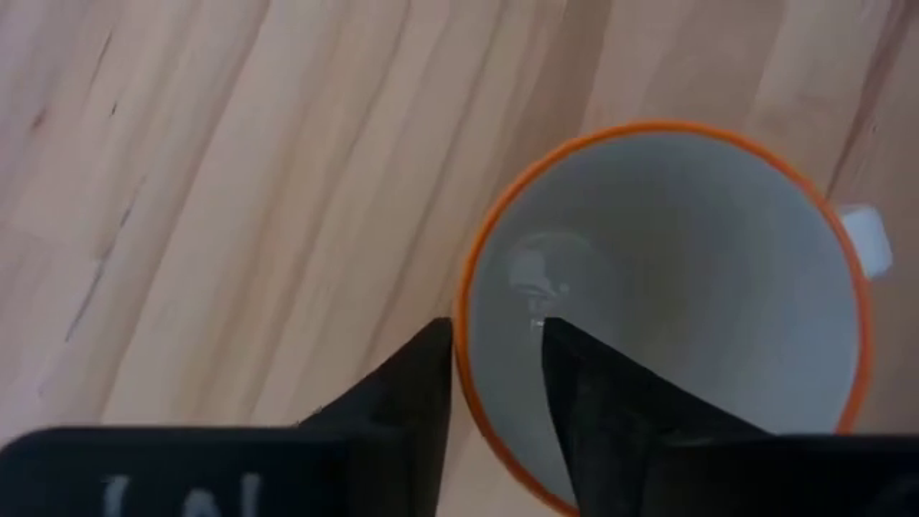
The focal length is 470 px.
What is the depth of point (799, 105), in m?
0.206
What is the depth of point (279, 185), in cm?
19.3
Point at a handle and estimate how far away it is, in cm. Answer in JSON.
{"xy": [863, 223], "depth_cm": 20.7}
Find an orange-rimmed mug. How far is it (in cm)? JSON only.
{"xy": [658, 237], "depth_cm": 13.1}
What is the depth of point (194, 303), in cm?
19.0
